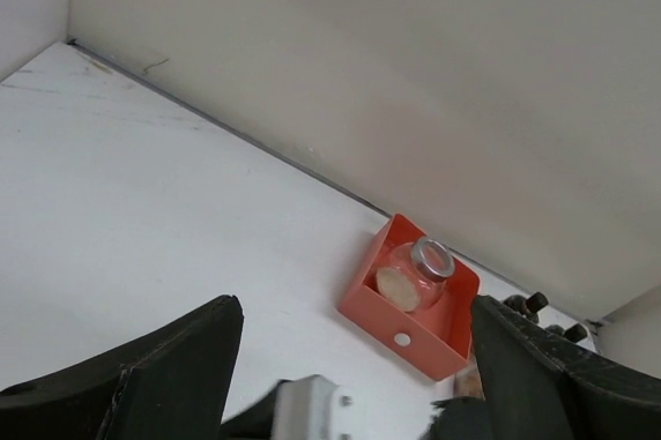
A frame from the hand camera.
To grasp the red tray at (393, 318), the jaws have to slide right.
From the lens, the red tray at (393, 318) is about 59.1 cm away.
